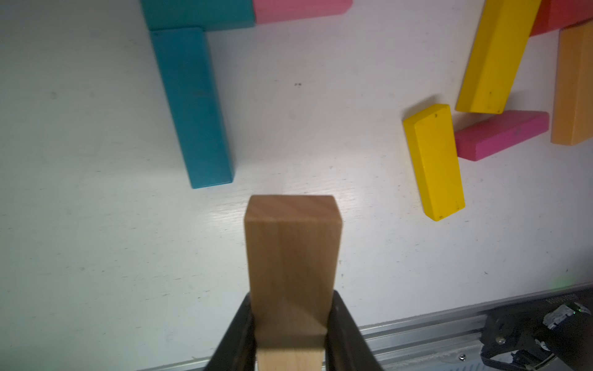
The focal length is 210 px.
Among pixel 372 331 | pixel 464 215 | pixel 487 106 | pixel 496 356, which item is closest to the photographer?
pixel 487 106

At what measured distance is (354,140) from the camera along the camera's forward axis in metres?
0.17

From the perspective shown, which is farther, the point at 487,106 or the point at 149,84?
the point at 487,106

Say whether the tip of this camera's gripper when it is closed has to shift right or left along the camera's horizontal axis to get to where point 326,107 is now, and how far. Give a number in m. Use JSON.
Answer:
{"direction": "right", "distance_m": 0.024}

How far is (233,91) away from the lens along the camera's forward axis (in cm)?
14.3

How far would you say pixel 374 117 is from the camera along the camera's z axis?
6.35 inches

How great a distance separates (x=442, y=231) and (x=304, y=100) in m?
0.18

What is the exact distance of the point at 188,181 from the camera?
0.16 m

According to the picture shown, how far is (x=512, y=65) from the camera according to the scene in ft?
0.50

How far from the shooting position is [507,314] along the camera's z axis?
0.25 meters

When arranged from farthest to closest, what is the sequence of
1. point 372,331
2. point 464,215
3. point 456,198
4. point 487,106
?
point 372,331 → point 464,215 → point 456,198 → point 487,106

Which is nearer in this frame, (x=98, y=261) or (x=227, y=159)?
(x=227, y=159)

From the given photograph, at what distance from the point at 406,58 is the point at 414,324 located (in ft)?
0.87

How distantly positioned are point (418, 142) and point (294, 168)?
0.319 feet

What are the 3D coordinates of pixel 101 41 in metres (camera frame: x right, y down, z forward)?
(-0.117, -0.081, 0.126)

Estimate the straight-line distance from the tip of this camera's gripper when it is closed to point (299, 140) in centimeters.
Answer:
10.3

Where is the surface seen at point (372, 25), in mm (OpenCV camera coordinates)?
(53, -100, 140)

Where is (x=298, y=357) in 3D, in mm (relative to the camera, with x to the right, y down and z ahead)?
(2, 67, 85)

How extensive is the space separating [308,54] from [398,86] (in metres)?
0.07

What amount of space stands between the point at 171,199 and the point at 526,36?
0.928ft

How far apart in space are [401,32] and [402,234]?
0.16m

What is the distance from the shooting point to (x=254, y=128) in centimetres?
15.2

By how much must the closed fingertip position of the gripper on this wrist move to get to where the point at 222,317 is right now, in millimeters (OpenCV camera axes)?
(-70, 73, 108)

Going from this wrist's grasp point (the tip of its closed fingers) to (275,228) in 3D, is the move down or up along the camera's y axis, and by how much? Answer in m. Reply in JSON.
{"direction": "up", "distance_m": 0.038}

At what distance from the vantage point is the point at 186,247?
17.5 centimetres

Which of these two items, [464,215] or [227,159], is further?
[464,215]

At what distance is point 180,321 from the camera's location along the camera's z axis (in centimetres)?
19.8
